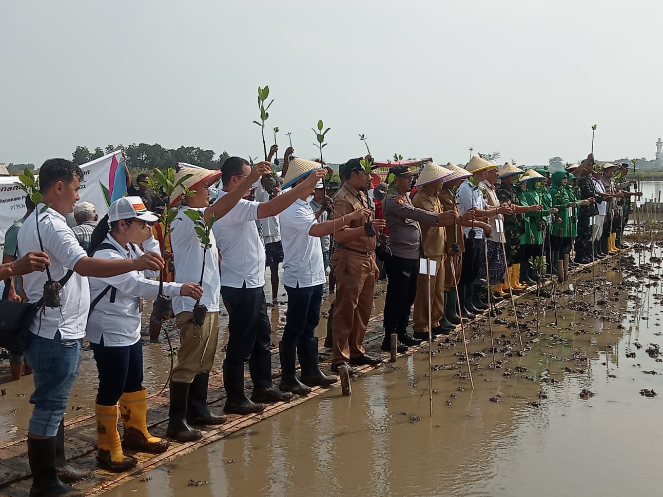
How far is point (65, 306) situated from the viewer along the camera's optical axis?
11.9ft

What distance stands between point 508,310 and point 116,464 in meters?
6.52

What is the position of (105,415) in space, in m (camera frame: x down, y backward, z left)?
(1.07, -4.07, 1.45)

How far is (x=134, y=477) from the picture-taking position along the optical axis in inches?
161

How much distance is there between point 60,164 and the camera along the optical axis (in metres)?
3.66

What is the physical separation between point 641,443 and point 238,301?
3141 mm

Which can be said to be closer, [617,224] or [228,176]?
[228,176]

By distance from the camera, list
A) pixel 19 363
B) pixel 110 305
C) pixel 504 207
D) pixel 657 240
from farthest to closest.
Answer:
pixel 657 240, pixel 504 207, pixel 19 363, pixel 110 305

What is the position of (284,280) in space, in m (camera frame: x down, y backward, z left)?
(0.29, -5.73, 0.43)

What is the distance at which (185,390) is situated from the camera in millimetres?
4630

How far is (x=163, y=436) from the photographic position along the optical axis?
470cm

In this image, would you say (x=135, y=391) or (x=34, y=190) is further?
(x=135, y=391)

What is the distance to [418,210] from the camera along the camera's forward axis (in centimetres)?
683

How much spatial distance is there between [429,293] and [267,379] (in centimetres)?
181

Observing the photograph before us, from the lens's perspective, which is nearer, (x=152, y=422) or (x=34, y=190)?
(x=34, y=190)

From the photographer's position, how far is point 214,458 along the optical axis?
14.4ft

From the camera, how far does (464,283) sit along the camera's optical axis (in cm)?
865

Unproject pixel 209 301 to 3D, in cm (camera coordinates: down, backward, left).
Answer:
(39, -463, 89)

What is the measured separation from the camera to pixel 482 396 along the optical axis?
561cm

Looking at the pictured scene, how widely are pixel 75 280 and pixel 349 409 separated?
2.57 m

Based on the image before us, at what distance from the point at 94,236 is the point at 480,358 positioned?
4.33 metres

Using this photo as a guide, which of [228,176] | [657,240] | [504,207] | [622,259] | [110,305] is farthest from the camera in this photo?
[657,240]

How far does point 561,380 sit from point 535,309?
3307 millimetres
